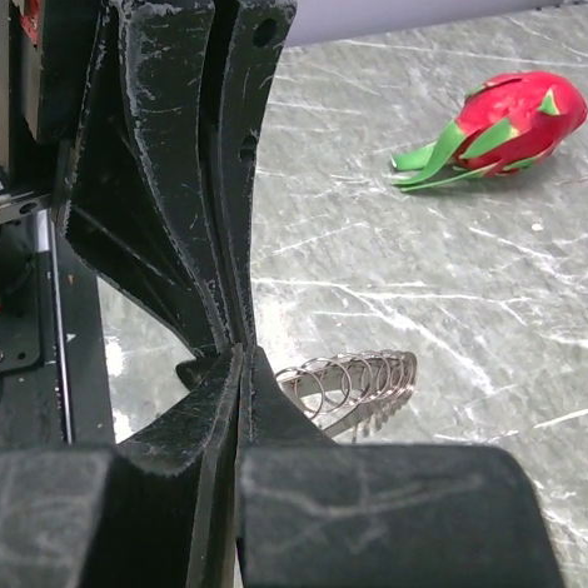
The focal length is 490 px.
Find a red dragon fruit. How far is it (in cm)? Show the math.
Location: (517, 116)
Edges: (464, 103), (510, 173)
Size in pixels = sqrt((510 - 464)**2 + (173 - 103)**2) = 84 px
Real size ~ 8.3 cm
Depth = focal length * real size / size in pixels = 490 * 8.3 / 84 = 48.4 cm
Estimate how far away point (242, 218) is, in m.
0.153
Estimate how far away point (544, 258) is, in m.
0.474
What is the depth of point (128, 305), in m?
0.445
